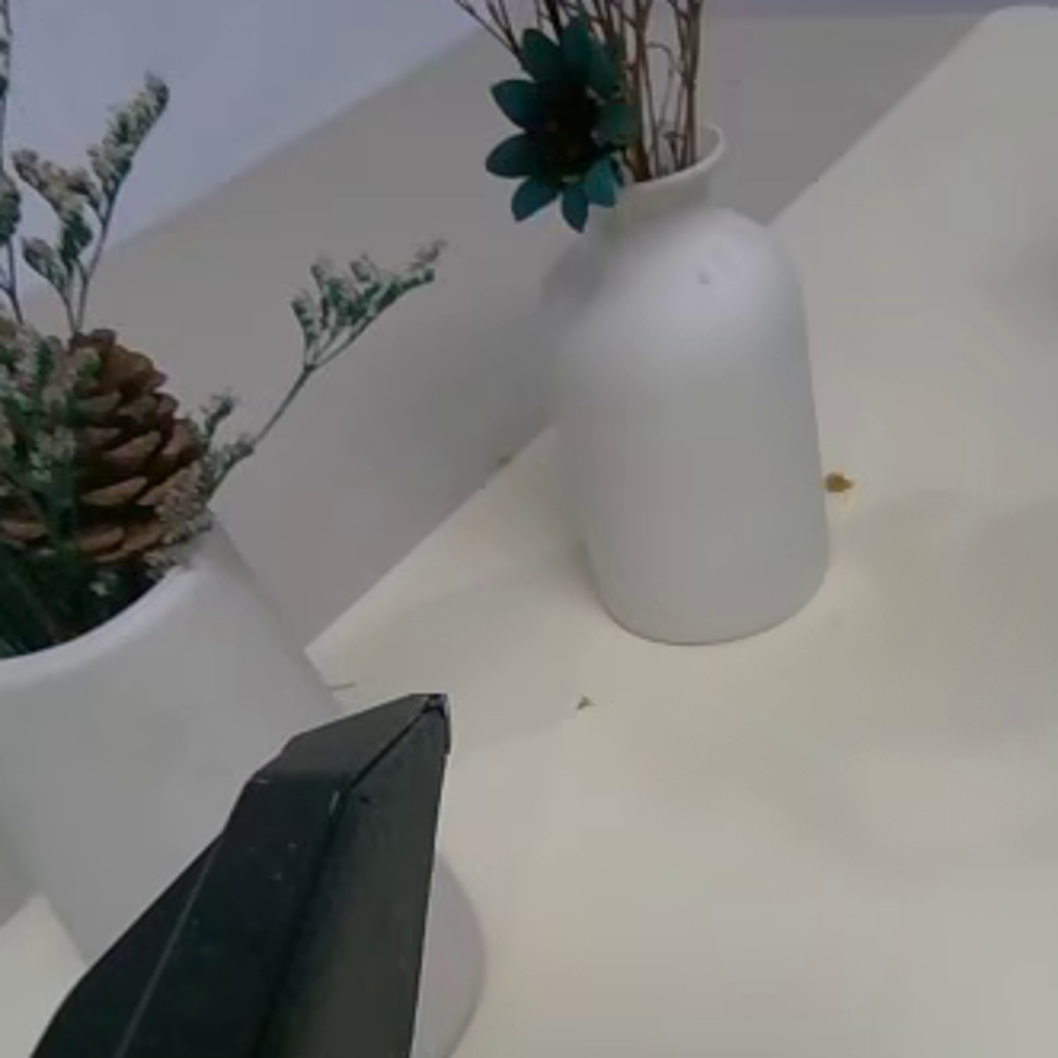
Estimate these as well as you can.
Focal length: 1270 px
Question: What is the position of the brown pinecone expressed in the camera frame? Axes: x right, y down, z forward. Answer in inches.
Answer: (-3.2, -1.2, 7.9)

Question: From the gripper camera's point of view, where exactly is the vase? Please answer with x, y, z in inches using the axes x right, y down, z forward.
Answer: (0.3, -3.2, 12.4)

